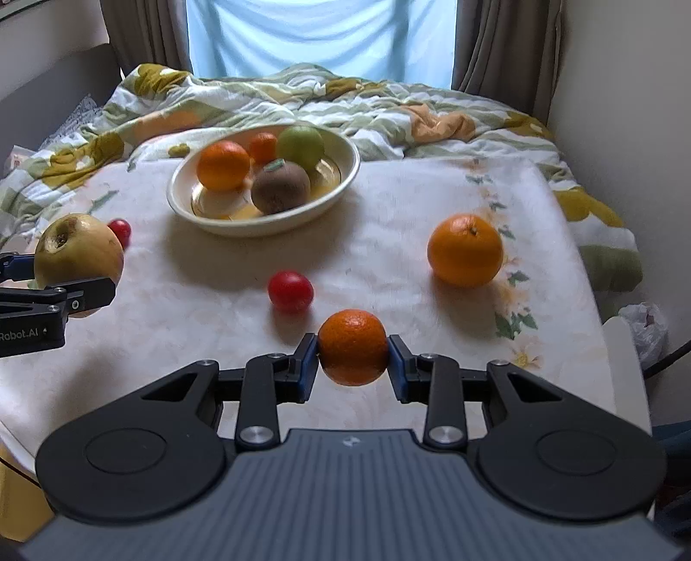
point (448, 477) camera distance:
4 cm
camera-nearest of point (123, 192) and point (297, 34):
point (123, 192)
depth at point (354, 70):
129 cm
